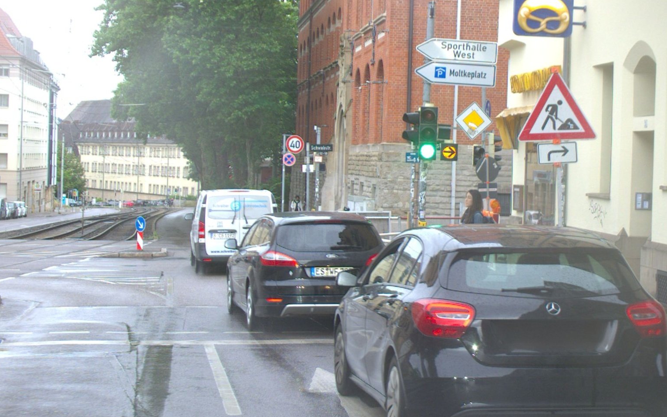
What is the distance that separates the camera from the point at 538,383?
341 inches

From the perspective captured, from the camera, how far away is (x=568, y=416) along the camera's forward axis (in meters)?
8.57

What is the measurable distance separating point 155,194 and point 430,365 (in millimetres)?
32853

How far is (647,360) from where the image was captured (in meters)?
8.74

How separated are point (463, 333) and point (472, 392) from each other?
35 centimetres

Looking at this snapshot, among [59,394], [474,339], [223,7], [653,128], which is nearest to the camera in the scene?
[474,339]

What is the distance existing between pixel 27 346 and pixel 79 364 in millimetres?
2168

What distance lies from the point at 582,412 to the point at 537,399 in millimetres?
275

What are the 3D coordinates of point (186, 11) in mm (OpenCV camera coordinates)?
(-7223, -9620, 73373)

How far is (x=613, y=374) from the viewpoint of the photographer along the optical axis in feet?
28.4

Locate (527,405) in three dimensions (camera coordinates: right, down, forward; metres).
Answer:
(1.12, 1.13, 8.64)

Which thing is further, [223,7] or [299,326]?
[223,7]

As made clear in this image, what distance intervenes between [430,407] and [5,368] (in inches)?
272

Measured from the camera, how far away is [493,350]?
8693 mm

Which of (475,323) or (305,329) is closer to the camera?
(475,323)

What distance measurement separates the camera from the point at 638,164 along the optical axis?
2076cm

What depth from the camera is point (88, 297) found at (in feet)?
79.7

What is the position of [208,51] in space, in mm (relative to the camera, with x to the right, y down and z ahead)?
(-5934, -7408, 70876)

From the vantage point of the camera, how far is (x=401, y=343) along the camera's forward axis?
878cm

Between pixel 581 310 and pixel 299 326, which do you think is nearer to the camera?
pixel 581 310

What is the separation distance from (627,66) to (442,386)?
45.4ft

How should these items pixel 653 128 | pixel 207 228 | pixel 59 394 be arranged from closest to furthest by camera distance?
pixel 59 394, pixel 653 128, pixel 207 228

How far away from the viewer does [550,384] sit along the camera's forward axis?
8.76 m
